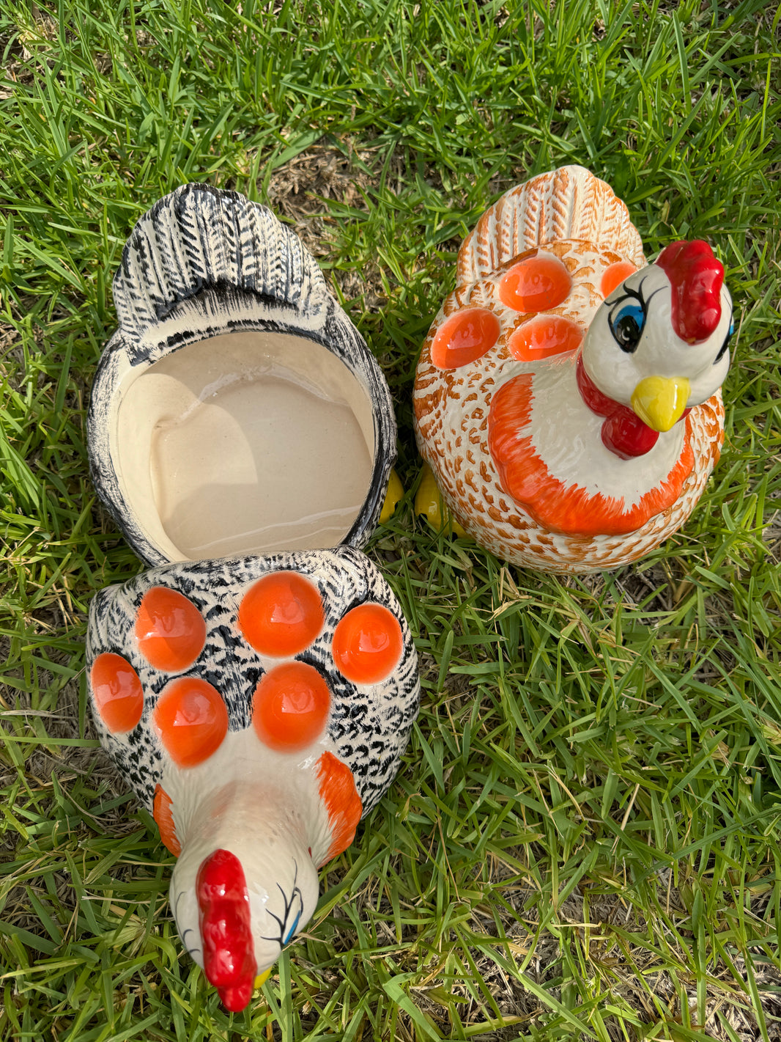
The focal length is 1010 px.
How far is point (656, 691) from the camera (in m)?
0.708
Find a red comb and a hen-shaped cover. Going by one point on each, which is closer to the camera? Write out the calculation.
Red comb: at (227, 927), depth ≈ 43.5 cm
Hen-shaped cover: at (252, 732), depth ≈ 51.7 cm
Compare the depths: 43.5 < 51.7
Closer: red comb
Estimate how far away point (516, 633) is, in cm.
69.9
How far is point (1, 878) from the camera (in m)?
0.669
